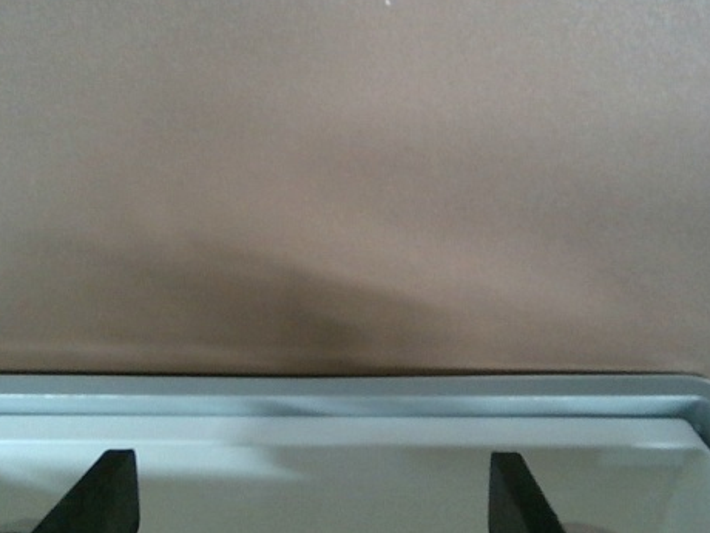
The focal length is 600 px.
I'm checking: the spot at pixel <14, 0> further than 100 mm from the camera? yes
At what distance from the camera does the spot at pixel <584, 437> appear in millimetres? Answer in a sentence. The spot at pixel <584, 437> appears at a camera distance of 182 mm.
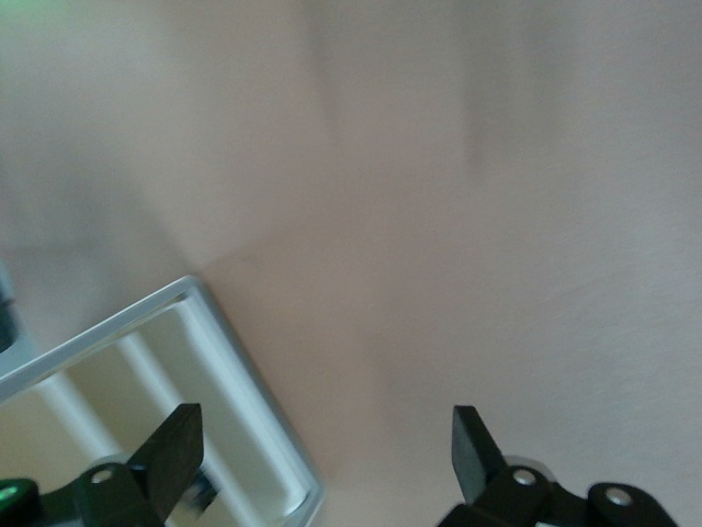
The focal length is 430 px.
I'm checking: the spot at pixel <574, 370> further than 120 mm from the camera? yes
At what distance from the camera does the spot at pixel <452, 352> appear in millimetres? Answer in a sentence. The spot at pixel <452, 352> appears at a camera distance of 333 mm.
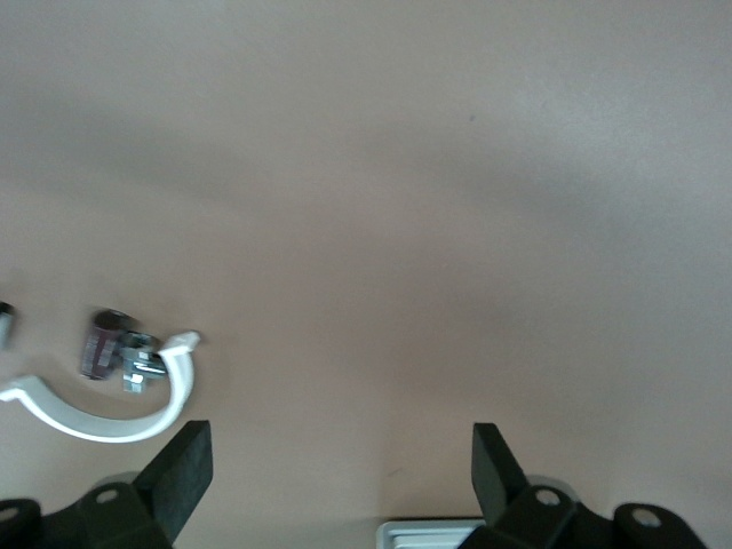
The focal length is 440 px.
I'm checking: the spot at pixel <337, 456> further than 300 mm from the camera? yes
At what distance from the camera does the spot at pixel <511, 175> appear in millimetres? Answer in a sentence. The spot at pixel <511, 175> appears at a camera distance of 357 mm.
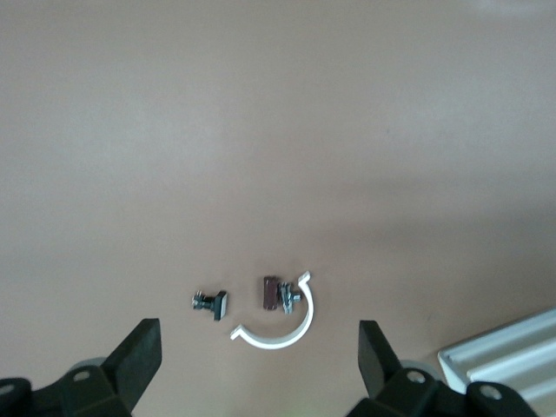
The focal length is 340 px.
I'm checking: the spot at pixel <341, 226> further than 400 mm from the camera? yes
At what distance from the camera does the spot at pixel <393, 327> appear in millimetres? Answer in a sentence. The spot at pixel <393, 327> appears at a camera distance of 686 mm.
